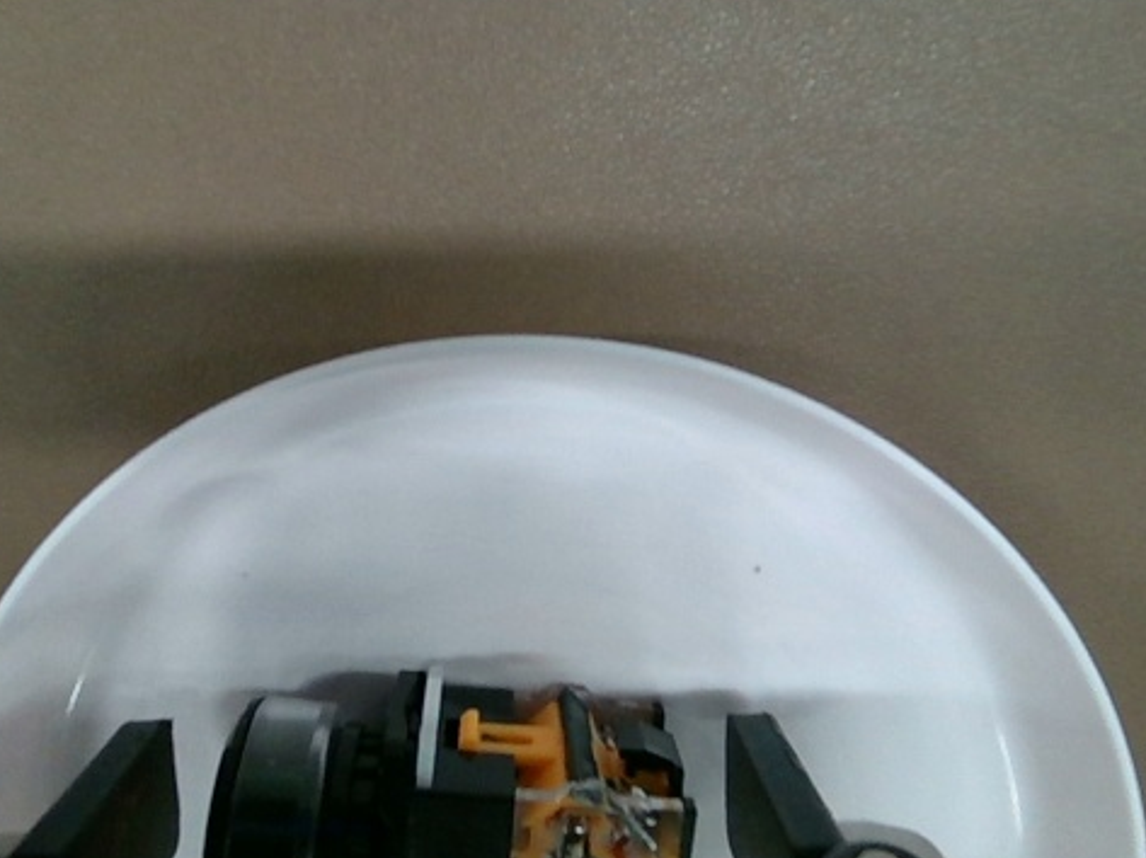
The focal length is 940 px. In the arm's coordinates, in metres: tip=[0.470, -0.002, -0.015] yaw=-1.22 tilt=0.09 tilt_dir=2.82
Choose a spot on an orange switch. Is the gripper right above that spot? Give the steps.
Orange switch: pixel (461, 839)
Going straight down, the gripper lands at: (449, 735)
Gap right in the image ~ 0.006 m
Gap up in the image ~ 0.004 m
Image right, in the arm's axes = (cos(yaw), sin(yaw)) = (cos(-1.22), sin(-1.22)) = (0.344, -0.939)
Image up, in the arm's axes = (-sin(yaw), cos(yaw)) = (0.939, 0.344)
Move = gap right * image right + gap up * image up = 0.006 * (0.344, -0.939) + 0.004 * (0.939, 0.344) = (0.006, -0.004) m
New position = tip + move = (0.470, -0.002) + (0.006, -0.004) = (0.476, -0.006) m
Length of the move = sqrt(0.006**2 + (-0.004)**2) = 0.007 m
Lined up (within 0.02 m)? 0.007 < 0.02, so yes
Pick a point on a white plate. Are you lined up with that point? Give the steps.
White plate: pixel (531, 512)
Going straight down, the gripper lands at: (449, 735)
Gap right in the image ~ 0.015 m
Gap up in the image ~ 0.044 m
Image right, in the arm's axes = (cos(yaw), sin(yaw)) = (cos(-1.22), sin(-1.22)) = (0.344, -0.939)
Image up, in the arm's axes = (-sin(yaw), cos(yaw)) = (0.939, 0.344)
Move = gap right * image right + gap up * image up = 0.015 * (0.344, -0.939) + 0.044 * (0.939, 0.344) = (0.046, 0.001) m
New position = tip + move = (0.470, -0.002) + (0.046, 0.001) = (0.516, -0.001) m
Length of the move = sqrt(0.046**2 + 0.001**2) = 0.046 m
Lined up (within 0.02 m)? 0.046 >= 0.02, so no
